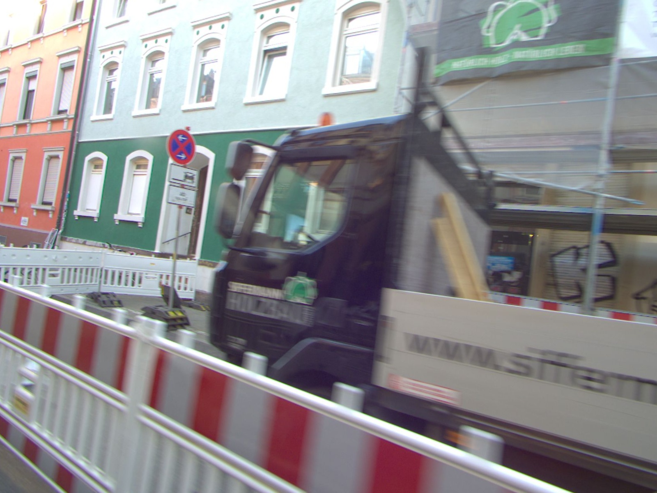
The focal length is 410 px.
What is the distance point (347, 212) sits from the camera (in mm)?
2720

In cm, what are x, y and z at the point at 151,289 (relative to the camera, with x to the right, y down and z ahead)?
(-429, 101, 979)

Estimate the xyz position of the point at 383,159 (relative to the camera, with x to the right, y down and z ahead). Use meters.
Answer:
(0.35, -0.54, 2.61)

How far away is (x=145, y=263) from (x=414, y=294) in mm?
8798

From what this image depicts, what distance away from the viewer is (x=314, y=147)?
293 centimetres

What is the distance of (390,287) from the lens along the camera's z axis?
7.36 ft

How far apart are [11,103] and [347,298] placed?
831 inches

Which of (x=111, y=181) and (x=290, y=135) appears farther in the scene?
(x=111, y=181)

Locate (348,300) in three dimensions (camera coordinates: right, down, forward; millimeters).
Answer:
(130, 326, 2504)

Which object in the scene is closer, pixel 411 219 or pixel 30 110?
pixel 411 219

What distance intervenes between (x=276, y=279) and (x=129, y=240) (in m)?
10.8

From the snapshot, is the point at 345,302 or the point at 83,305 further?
the point at 83,305

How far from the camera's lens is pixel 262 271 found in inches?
117

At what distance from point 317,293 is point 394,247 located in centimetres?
61

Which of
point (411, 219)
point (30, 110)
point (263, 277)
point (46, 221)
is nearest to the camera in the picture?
point (411, 219)

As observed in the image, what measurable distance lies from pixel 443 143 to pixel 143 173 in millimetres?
11830

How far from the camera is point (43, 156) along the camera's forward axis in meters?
15.4

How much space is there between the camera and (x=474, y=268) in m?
2.53

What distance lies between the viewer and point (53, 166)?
15.2m

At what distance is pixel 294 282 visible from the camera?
9.21ft

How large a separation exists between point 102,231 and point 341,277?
12.5 m

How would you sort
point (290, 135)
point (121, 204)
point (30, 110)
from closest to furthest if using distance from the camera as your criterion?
1. point (290, 135)
2. point (121, 204)
3. point (30, 110)

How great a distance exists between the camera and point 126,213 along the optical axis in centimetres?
1261
